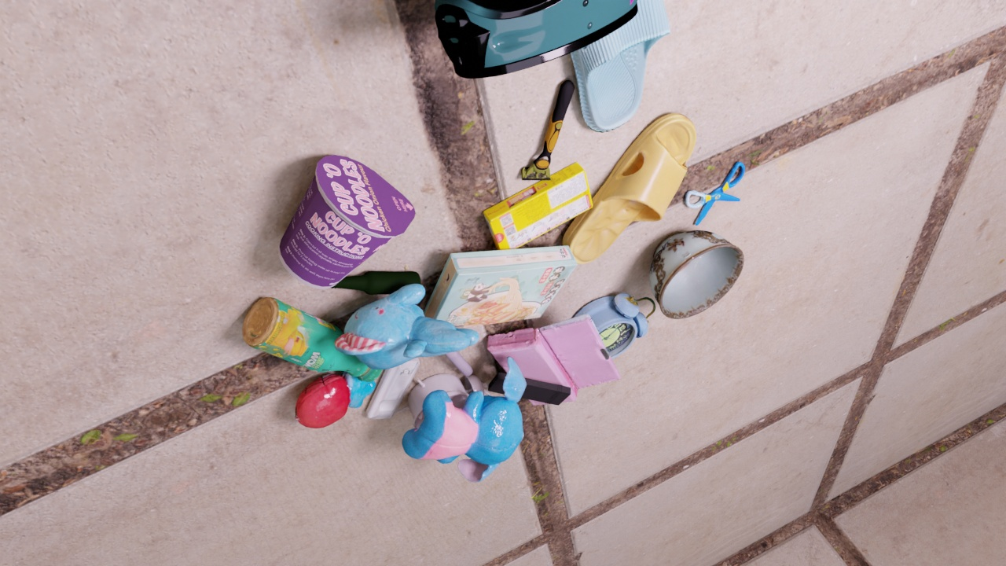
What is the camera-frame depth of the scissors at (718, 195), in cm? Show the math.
Edges: (684, 205), (746, 168)
True span across the line of sight ≈ 11.6 cm
Apparent span = √((746 − 684)² + (205 − 168)²) = 72 px
Focal length ≈ 720 px
Distance = focal length × true span / apparent span = 720 × 11.6 / 72 = 116.0 cm
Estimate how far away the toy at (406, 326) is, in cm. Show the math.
Edges: (335, 344), (478, 335)
True span across the line of sight ≈ 19.1 cm
Apparent span = √((478 − 335)² + (344 − 335)²) = 143 px
Distance = focal length × true span / apparent span = 720 × 19.1 / 143 = 96.2 cm
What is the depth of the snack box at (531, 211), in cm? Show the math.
Edges: (492, 234), (588, 182)
True span across the line of sight ≈ 15.4 cm
Apparent span = √((588 − 492)² + (234 − 182)²) = 109 px
Distance = focal length × true span / apparent span = 720 × 15.4 / 109 = 101.7 cm
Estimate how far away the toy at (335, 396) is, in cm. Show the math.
Edges: (303, 425), (374, 382)
True span across the line of sight ≈ 12.3 cm
Apparent span = √((374 − 303)² + (425 − 382)²) = 83 px
Distance = focal length × true span / apparent span = 720 × 12.3 / 83 = 106.7 cm
